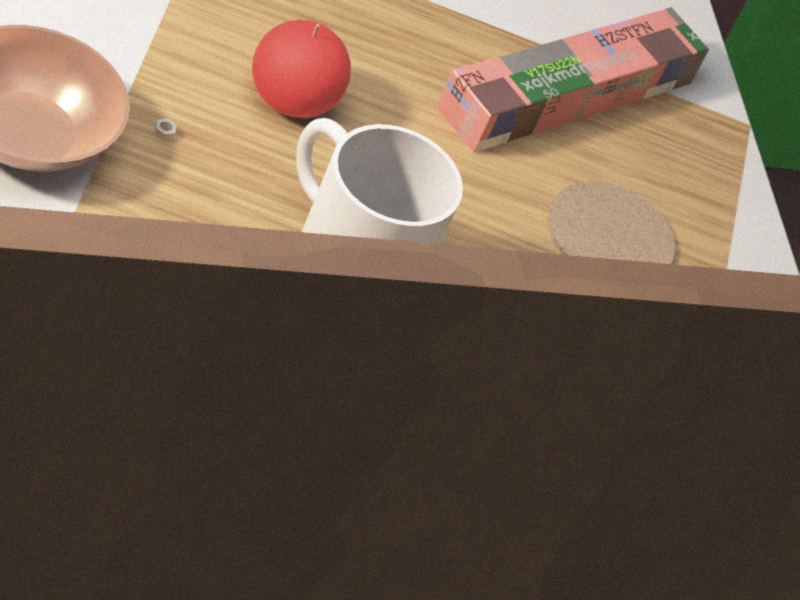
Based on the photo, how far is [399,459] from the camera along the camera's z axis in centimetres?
100.8

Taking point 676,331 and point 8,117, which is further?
point 8,117

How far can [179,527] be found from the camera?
1023 mm

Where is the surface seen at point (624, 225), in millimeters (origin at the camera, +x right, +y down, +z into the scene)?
(153, -51, 1651)

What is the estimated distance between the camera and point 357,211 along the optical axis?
1463mm

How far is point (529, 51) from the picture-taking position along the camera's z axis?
5.533 feet

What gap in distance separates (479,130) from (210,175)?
19.4 centimetres

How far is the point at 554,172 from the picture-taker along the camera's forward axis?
65.76 inches

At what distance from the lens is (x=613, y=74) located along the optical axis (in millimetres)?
1697

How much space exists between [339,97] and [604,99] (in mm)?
210

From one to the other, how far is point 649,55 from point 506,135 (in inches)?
5.22

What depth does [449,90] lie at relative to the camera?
5.444ft

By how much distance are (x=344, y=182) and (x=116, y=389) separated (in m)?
0.611

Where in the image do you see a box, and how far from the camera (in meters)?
[570,78], 1.681 meters

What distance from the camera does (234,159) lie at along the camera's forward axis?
158.7 cm

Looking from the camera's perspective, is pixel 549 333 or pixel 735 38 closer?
pixel 549 333

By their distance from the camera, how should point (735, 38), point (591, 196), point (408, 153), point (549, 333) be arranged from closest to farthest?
point (549, 333)
point (408, 153)
point (591, 196)
point (735, 38)

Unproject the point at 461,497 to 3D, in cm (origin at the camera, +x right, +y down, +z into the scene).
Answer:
(2.6, 8.4, 103.7)
